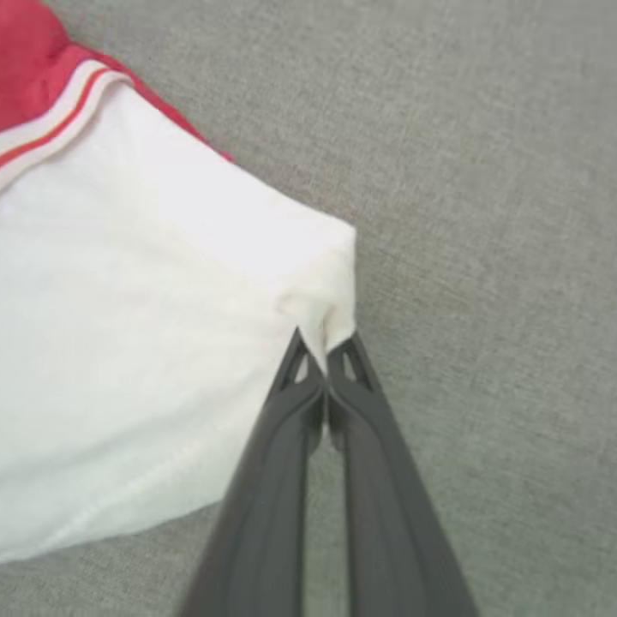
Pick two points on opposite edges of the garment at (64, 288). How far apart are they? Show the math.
Physical span ≈ 17.3 cm
Edge pixels: (64, 32), (64, 545)
Span in the image = 545 − 32 = 513 px
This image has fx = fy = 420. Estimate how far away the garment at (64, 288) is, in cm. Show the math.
Depth = focal length × physical span / span in the image = 420 × 17.3 / 513 = 14.2 cm
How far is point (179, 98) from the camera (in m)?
0.15
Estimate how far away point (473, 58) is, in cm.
16.5
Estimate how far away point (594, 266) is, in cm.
15.4
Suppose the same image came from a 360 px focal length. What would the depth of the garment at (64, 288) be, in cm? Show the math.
Depth = focal length × physical span / span in the image = 360 × 17.3 / 513 = 12.1 cm
